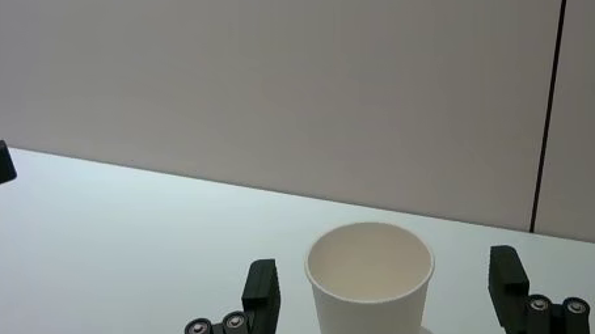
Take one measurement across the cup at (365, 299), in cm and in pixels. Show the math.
True span ≈ 8.1 cm
Opposite edges: (314, 306), (426, 291)
Span in pixels = √((426 − 314)² + (306 − 291)²) = 113 px
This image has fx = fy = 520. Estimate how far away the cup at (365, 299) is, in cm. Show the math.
Depth = focal length × true span / span in pixels = 520 × 8.1 / 113 = 37.3 cm
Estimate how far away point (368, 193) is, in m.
0.64
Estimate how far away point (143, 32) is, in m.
0.63
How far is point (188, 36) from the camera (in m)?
0.62
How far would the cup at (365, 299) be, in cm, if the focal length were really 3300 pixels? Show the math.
Depth = focal length × true span / span in pixels = 3300 × 8.1 / 113 = 236.5 cm
